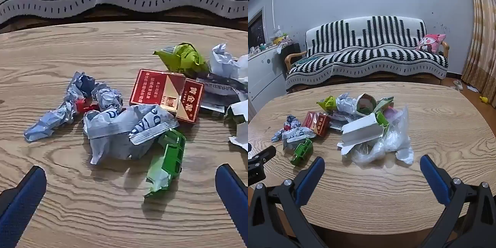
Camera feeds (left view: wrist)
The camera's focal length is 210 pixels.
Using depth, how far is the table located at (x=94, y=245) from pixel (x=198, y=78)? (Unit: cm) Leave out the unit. 25.4
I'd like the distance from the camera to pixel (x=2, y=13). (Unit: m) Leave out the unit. 0.846
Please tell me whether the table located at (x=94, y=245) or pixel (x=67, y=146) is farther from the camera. pixel (x=67, y=146)
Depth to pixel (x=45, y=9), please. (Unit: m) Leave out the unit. 0.852
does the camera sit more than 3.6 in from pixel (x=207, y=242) Yes.
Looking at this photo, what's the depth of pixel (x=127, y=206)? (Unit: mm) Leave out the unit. 210
